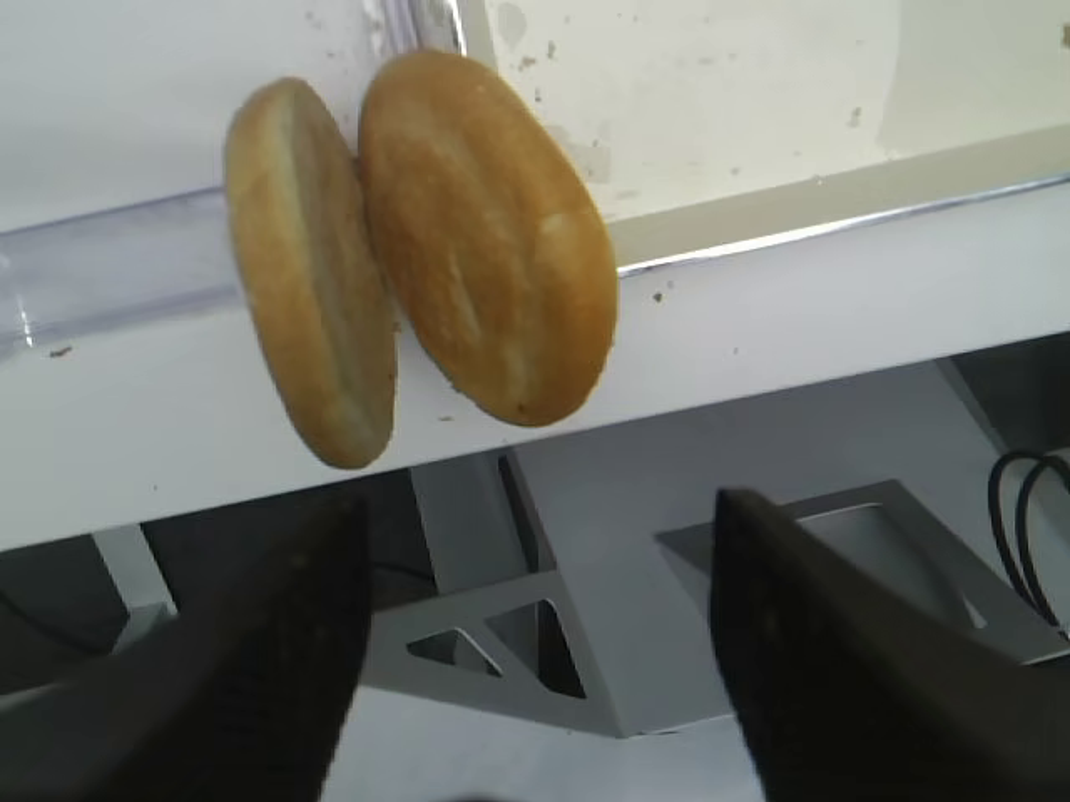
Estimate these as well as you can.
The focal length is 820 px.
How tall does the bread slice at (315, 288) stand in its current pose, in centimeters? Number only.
9.9

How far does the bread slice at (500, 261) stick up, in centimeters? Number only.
9.1

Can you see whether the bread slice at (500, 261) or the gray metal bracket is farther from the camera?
gray metal bracket

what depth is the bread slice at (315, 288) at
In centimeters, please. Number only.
15.7

